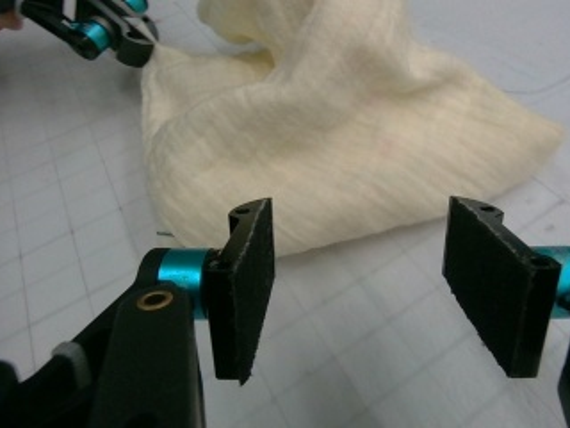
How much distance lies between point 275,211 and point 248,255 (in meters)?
0.07

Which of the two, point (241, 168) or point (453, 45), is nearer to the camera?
point (241, 168)

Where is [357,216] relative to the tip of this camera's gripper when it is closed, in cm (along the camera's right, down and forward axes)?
(1.0, -0.5, 4.1)

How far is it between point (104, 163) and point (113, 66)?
9.9 cm

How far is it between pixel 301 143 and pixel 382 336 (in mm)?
82

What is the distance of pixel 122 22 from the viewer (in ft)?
0.71

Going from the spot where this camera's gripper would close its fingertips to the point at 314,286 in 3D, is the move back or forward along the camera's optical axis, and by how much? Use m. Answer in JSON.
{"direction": "forward", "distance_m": 0.040}

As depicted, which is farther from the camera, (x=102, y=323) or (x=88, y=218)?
(x=88, y=218)

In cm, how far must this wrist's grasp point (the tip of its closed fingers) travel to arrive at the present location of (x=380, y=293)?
4.5

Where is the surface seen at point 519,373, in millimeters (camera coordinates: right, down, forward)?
(45, 31, 71)

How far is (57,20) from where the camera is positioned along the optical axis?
210 millimetres

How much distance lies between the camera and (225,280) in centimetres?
7.2

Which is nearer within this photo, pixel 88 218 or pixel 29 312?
pixel 29 312

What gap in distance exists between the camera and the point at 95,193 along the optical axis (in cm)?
20.4

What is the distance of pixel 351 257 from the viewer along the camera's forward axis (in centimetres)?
15.6

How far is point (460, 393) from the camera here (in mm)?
119

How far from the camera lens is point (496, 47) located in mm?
228

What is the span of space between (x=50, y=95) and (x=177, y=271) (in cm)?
25.0

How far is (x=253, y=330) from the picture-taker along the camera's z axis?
0.08m

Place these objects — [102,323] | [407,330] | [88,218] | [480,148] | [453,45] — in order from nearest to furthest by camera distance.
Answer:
[102,323] → [407,330] → [480,148] → [88,218] → [453,45]

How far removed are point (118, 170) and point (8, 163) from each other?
7.1cm

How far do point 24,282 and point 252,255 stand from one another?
14.3cm

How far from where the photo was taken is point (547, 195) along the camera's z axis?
0.519 feet

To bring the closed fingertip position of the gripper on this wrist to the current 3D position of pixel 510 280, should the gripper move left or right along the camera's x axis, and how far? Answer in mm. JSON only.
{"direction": "right", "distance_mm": 25}

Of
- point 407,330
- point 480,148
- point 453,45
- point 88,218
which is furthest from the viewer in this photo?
point 453,45

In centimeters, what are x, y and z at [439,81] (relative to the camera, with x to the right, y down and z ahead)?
(6.6, -5.7, 16.0)

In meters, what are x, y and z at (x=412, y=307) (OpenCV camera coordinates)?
(0.047, 0.035, 0.139)
